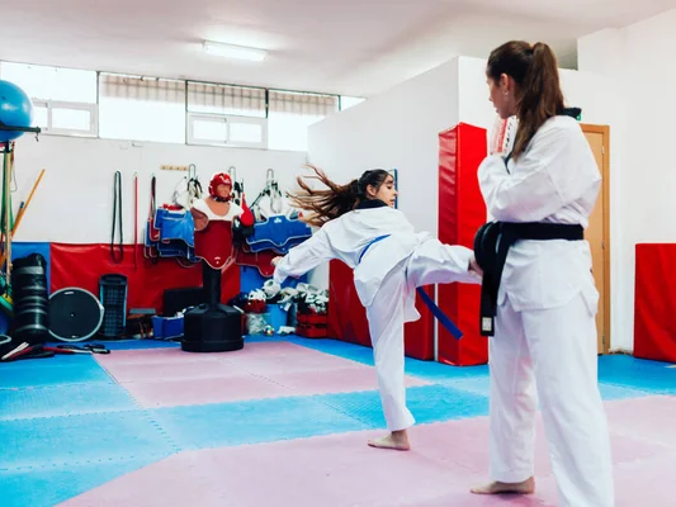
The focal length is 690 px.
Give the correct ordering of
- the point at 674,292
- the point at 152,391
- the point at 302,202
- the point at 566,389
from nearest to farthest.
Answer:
the point at 566,389 < the point at 302,202 < the point at 152,391 < the point at 674,292

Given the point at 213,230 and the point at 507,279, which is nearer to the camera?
the point at 507,279

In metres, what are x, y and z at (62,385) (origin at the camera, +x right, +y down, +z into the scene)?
(-2.12, 1.02, 5.34)

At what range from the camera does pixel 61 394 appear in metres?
4.97

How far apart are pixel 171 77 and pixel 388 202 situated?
664 cm

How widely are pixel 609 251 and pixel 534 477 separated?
4.60m

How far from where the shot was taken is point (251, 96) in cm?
1005

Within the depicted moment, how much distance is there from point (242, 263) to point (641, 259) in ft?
16.7

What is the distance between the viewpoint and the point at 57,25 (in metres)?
7.45

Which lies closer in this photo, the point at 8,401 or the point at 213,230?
the point at 8,401

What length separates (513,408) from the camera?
97.5 inches

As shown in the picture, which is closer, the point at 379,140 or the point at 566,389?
the point at 566,389

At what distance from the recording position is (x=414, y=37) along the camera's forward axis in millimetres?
7830

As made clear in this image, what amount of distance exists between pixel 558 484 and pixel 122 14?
21.6 ft

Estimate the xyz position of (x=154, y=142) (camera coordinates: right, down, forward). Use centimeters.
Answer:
(-243, -147, 915)

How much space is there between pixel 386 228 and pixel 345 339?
15.9 feet

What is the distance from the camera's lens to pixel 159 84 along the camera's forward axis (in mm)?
9554

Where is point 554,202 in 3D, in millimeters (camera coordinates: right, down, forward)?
(686, -162, 2170)

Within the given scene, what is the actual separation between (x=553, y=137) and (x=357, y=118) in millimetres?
6222

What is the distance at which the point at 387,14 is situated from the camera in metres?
7.11

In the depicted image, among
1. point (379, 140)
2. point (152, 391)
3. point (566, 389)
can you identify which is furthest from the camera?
point (379, 140)

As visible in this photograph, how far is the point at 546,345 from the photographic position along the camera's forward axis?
217cm

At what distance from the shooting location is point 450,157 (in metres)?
6.25
